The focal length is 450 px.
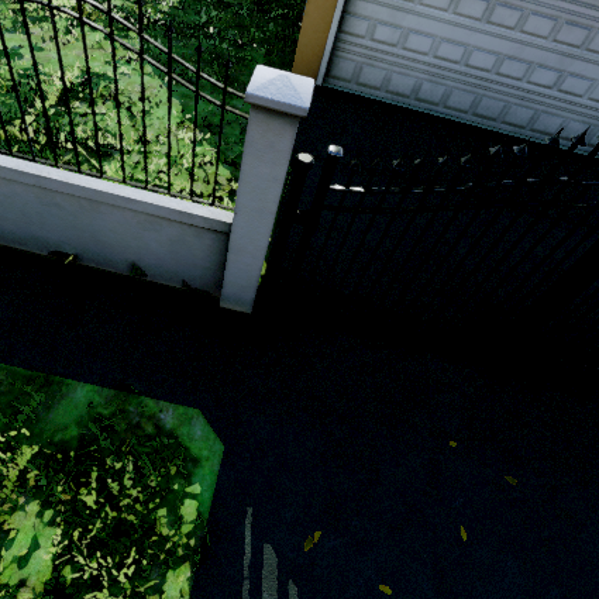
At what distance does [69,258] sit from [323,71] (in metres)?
4.89

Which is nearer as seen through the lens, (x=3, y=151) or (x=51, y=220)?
(x=3, y=151)

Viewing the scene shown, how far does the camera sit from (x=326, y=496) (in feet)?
12.9

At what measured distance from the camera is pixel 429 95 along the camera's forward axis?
734 centimetres

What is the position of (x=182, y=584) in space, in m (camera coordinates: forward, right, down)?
(3.34, -0.87, 2.09)

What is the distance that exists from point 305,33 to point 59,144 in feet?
12.8

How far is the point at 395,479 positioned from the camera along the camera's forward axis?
13.6 feet

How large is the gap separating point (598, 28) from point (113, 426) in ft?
26.1

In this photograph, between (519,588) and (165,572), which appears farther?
(519,588)

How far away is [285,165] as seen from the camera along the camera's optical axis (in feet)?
11.1

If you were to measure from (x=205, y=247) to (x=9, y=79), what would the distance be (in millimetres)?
4662

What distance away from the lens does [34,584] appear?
3122mm

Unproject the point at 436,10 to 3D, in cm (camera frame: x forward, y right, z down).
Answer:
(641, 192, -412)

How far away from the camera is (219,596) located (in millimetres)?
3338

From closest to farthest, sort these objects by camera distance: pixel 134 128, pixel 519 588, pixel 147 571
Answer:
1. pixel 147 571
2. pixel 519 588
3. pixel 134 128

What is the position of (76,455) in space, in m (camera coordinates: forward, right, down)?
(3.64, -1.84, 1.28)

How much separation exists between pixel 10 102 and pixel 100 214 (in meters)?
3.38

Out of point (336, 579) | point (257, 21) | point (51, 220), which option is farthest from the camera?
point (257, 21)

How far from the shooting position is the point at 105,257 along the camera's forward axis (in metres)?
4.61

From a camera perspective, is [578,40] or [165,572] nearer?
[165,572]

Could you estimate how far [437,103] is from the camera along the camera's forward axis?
293 inches

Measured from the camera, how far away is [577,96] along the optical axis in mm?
7144

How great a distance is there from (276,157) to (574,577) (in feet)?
14.1
